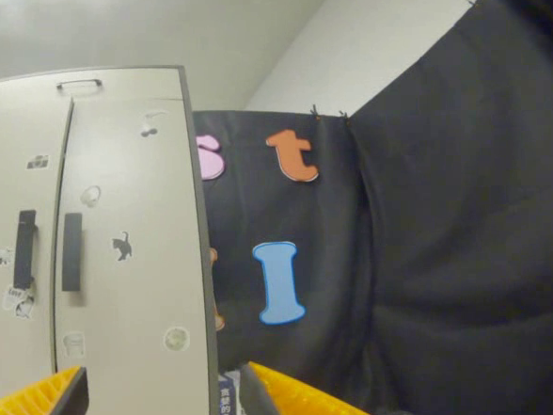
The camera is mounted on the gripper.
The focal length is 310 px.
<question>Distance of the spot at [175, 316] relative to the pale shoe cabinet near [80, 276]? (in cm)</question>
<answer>18.2 cm</answer>
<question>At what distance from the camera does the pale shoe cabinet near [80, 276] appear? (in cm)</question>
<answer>40.6 cm</answer>
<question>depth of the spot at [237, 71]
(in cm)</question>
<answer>223.1 cm</answer>
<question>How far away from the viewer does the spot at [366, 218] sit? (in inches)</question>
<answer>50.4 in</answer>
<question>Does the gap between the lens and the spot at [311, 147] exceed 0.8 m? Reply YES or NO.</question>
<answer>YES</answer>
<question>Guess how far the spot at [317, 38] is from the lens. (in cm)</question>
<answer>180.5 cm</answer>
